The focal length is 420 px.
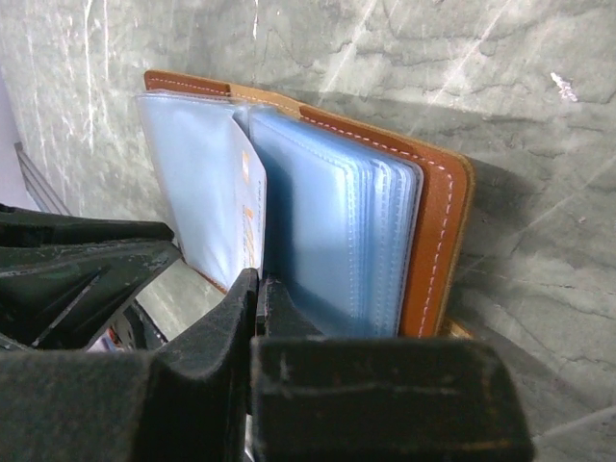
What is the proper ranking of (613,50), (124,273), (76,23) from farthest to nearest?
(76,23) → (124,273) → (613,50)

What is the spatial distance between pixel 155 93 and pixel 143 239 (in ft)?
0.248

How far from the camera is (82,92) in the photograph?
0.932 ft

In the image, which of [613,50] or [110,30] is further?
[110,30]

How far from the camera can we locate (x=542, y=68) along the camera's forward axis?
0.270 ft

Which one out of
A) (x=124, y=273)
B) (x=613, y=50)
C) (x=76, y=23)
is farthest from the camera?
(x=76, y=23)

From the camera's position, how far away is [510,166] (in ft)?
0.304

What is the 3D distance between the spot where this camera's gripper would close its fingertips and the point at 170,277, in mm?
142

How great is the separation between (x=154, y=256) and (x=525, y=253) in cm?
16.9

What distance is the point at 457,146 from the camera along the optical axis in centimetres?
10.0

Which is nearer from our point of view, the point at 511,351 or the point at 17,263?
the point at 511,351

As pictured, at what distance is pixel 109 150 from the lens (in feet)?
0.922

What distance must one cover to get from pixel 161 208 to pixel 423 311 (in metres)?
0.183

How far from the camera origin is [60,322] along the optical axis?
0.189 metres

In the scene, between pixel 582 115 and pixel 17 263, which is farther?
pixel 17 263

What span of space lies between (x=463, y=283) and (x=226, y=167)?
91 mm

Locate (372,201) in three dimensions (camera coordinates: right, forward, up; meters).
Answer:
(0.015, 0.102, 0.007)

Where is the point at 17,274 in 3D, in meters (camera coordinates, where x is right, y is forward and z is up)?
(-0.120, 0.163, -0.018)

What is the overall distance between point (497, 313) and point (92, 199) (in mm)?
345

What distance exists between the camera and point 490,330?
0.109 metres

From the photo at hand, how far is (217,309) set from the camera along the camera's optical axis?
10.3 cm

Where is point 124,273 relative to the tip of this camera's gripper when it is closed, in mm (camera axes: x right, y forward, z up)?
(-75, 51, -3)

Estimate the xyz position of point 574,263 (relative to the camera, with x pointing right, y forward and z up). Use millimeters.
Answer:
(55, 90, -7)

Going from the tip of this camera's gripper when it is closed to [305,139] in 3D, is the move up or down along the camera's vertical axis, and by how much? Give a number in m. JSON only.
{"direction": "up", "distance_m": 0.043}

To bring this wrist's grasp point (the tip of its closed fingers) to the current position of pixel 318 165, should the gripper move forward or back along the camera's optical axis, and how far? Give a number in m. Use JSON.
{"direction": "back", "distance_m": 0.037}

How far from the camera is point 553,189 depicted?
88 millimetres

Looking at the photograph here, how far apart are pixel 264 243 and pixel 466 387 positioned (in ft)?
0.356
